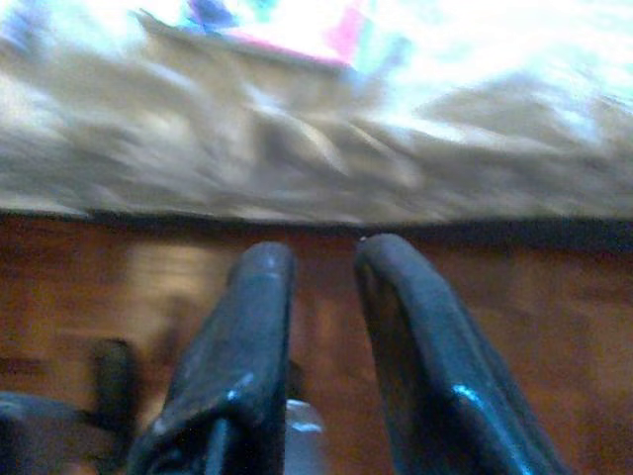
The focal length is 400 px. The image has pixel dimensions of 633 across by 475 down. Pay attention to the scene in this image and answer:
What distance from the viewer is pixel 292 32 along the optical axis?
10.95 inches

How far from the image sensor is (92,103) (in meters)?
0.30

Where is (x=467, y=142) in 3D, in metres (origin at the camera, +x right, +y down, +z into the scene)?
(0.138, -0.081, 0.348)

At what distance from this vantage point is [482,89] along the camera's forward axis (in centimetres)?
31.1

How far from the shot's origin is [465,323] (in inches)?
2.48

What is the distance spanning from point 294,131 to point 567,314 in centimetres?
82.6

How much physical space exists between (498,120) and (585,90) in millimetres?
66

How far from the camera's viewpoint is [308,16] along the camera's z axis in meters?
0.28

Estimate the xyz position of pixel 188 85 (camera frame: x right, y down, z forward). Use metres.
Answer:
(-0.091, -0.109, 0.291)

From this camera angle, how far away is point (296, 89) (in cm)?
29.3

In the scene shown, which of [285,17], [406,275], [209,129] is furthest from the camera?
[209,129]

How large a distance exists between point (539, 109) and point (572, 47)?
1.89 inches

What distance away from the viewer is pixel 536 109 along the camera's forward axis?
320 millimetres

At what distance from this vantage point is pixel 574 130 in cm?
33.5

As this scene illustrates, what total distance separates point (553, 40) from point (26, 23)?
1.253 feet

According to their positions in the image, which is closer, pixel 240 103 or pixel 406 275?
pixel 406 275

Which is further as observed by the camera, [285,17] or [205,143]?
[205,143]

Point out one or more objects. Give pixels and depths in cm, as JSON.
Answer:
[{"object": "packet", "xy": [286, 25], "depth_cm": 27.7}]
